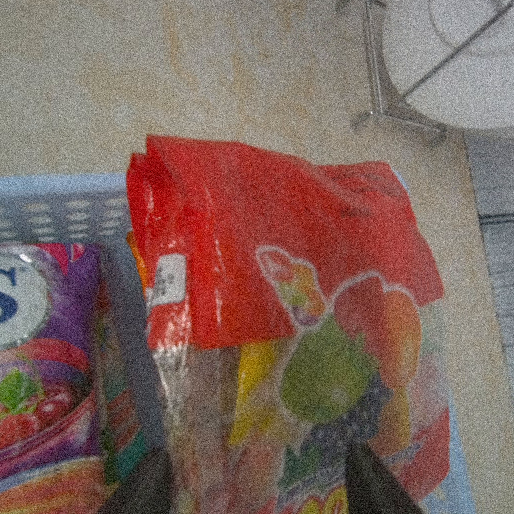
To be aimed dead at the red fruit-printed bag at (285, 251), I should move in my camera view up.
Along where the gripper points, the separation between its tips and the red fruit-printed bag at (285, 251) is three centimetres.
